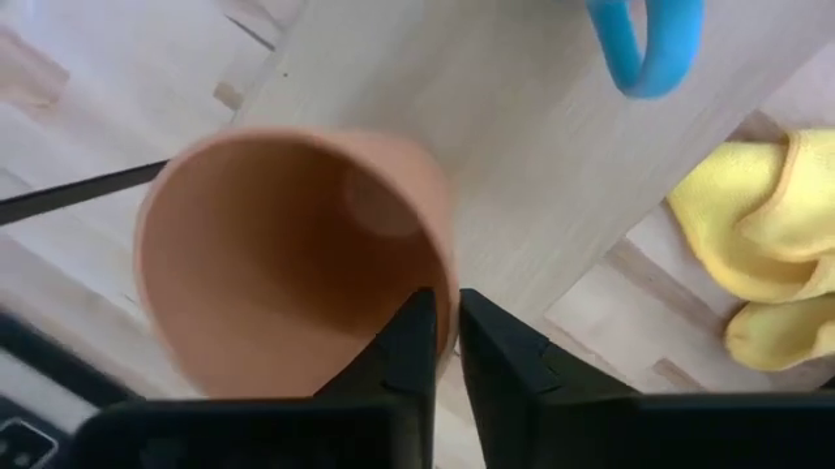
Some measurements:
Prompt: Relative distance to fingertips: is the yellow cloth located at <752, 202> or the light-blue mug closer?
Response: light-blue mug

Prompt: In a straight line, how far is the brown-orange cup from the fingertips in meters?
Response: 0.088

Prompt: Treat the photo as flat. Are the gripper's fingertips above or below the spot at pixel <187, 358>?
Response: above

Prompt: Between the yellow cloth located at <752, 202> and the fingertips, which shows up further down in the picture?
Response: the fingertips

